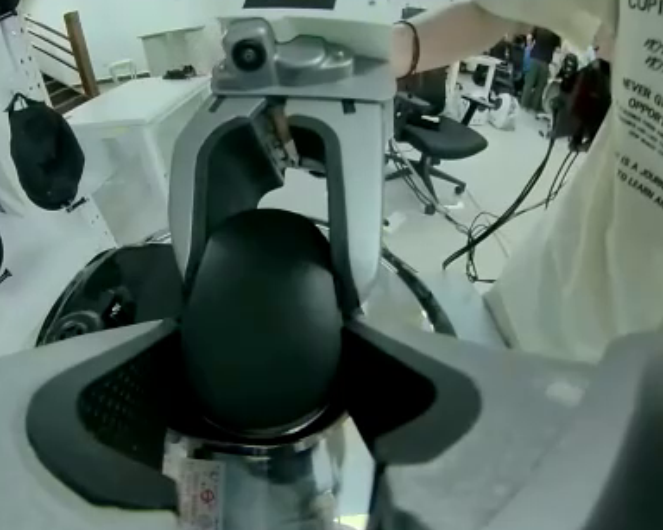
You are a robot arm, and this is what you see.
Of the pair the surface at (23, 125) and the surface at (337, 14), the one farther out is the surface at (23, 125).
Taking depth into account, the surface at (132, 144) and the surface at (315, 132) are 114cm apart.
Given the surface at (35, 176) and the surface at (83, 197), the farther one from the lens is the surface at (83, 197).
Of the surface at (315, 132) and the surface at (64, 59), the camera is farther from the surface at (64, 59).
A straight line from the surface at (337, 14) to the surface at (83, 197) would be 65cm long.
